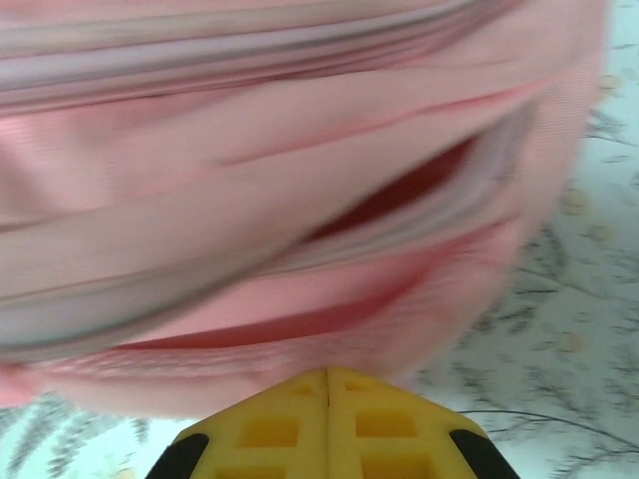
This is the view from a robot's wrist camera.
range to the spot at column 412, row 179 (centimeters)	16.3
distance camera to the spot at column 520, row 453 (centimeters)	16.5
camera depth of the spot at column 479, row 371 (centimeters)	17.4
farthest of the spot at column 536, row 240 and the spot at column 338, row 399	spot at column 536, row 240
